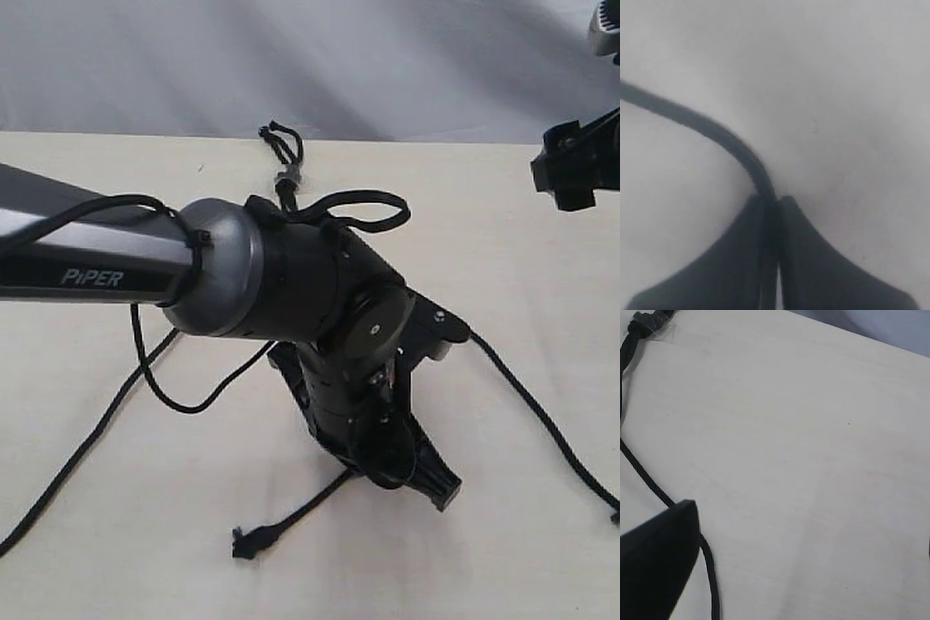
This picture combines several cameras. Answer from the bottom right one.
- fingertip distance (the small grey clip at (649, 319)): 383 mm.
